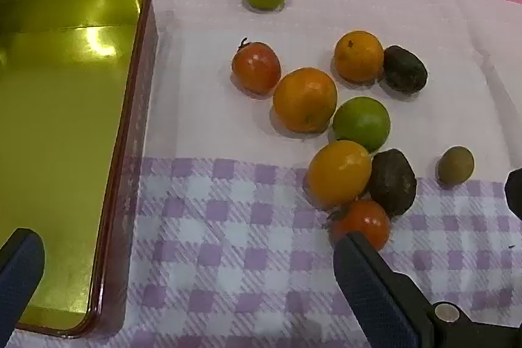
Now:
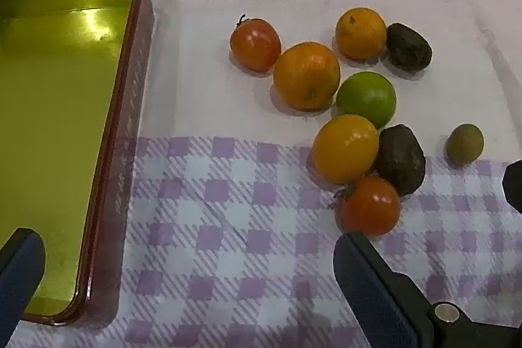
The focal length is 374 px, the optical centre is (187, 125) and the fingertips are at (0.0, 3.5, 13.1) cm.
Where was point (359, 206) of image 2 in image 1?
[351, 227]
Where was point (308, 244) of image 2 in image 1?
[302, 261]
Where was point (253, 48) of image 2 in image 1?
[254, 72]
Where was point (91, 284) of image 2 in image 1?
[101, 299]
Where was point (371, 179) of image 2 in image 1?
[363, 202]
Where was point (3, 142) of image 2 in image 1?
[11, 156]
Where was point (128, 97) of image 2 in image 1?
[134, 120]
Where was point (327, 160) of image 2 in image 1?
[322, 182]
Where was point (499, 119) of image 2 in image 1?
[491, 138]
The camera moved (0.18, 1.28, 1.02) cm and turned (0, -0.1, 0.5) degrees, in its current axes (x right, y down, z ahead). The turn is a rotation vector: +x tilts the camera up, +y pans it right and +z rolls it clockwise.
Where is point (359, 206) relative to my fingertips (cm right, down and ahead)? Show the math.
Match in image 1: (351, 227)
Lens distortion: too large to triangulate
Depth ≈ 16.4 cm
Right of the camera ≈ 8.3 cm
Down from the camera ≈ 3.9 cm
From the fingertips = (right, down, depth) − fingertips = (8.3, 3.9, 16.4) − (0.0, 3.5, 13.1) = (8.3, 0.4, 3.3) cm
If I closed now, would that point be between the fingertips? no
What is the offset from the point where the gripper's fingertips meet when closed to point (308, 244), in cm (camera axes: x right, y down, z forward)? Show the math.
Match in image 1: (302, 261)
Lens distortion: too large to triangulate
Depth ≈ 17.4 cm
Right of the camera ≈ 6.1 cm
Down from the camera ≈ 5.9 cm
From the fingertips = (right, down, depth) − fingertips = (6.1, 5.9, 17.4) − (0.0, 3.5, 13.1) = (6.1, 2.4, 4.3) cm
If I closed now, would that point be between the fingertips? no
